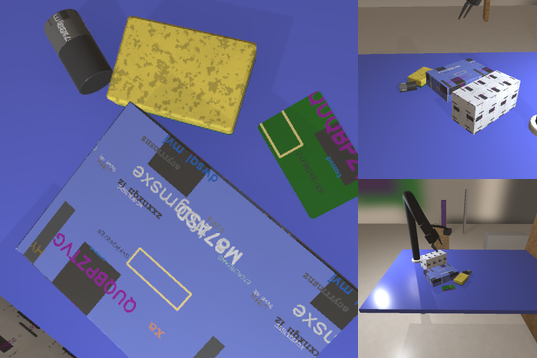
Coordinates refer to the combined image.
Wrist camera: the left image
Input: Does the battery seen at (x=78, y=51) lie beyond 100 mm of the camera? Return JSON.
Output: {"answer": true}
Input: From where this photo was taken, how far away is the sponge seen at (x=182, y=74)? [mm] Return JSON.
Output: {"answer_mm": 316}
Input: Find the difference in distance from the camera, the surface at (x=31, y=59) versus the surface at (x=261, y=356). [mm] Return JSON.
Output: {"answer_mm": 92}
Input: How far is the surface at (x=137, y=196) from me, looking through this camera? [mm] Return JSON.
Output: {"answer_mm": 293}
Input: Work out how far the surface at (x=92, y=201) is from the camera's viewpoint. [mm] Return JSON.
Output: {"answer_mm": 299}
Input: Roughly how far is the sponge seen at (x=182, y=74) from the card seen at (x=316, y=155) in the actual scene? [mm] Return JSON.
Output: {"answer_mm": 121}
